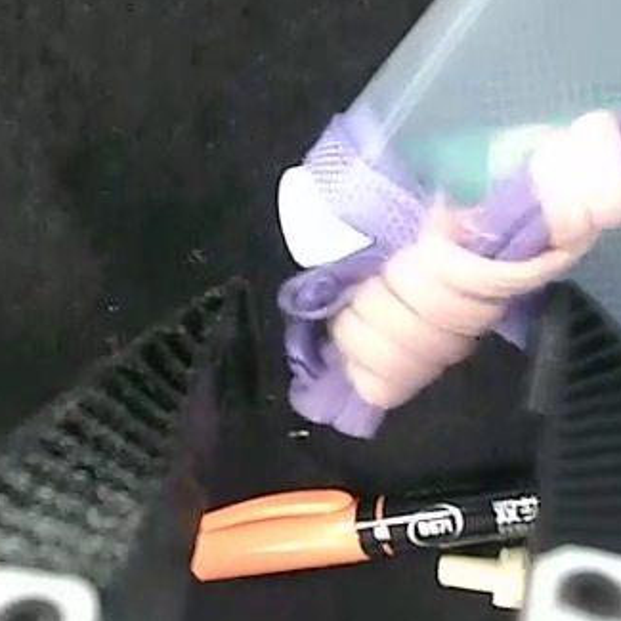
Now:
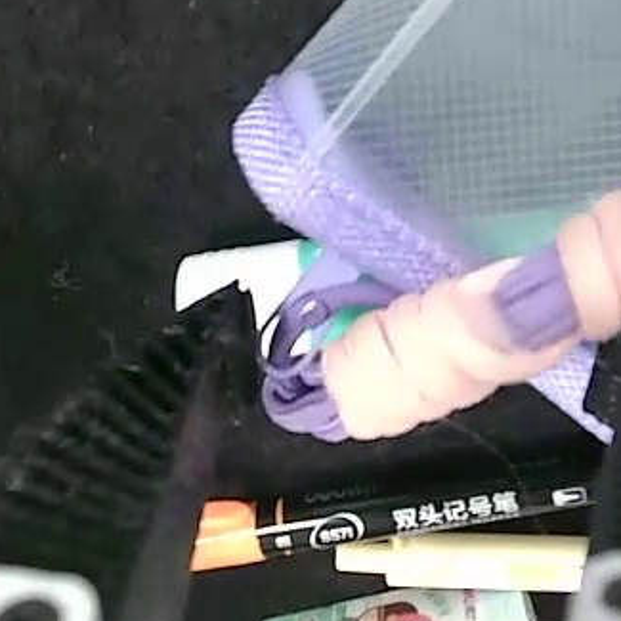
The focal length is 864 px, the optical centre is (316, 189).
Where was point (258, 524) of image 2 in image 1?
[358, 517]
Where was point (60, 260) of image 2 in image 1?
[201, 242]
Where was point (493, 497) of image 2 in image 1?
hidden
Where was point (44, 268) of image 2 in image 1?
[188, 250]
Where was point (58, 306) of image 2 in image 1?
[196, 287]
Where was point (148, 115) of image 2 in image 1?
[277, 107]
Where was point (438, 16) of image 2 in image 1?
[512, 2]
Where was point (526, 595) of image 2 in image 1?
out of view
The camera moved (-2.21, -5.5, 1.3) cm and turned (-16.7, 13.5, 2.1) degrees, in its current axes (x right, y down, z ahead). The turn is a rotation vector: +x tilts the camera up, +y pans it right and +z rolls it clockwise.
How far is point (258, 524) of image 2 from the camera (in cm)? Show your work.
Match in image 1: (358, 517)
Lens distortion: small
Corrected for the turn = (358, 517) rotated by (16.7, -13.5, -2.1) degrees = (162, 254)
Shift in y = 254 - 524 = -270 px
Pixels from centre = 254 - 189 = 65 px
Depth = (focal length * move down - pixels from centre * move ahead) / shift = (864 * (-5.5) - 65 * 1.3) / (-270) = (-4752 - 84.5) / (-270) = -4836.5 / (-270) = 17.9 cm
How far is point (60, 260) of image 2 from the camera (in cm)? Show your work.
Match in image 1: (201, 242)
Lens distortion: small
Corrected for the turn = (201, 242) rotated by (16.7, -13.5, -2.1) degrees = (-27, -11)
Shift in y = -11 - 260 = -271 px
Pixels from centre = -11 - 189 = -200 px
Depth = (focal length * move down - pixels from centre * move ahead) / shift = (864 * (-5.5) - (-200) * 1.3) / (-271) = (-4752 - (-260)) / (-271) = -4492 / (-271) = 16.6 cm
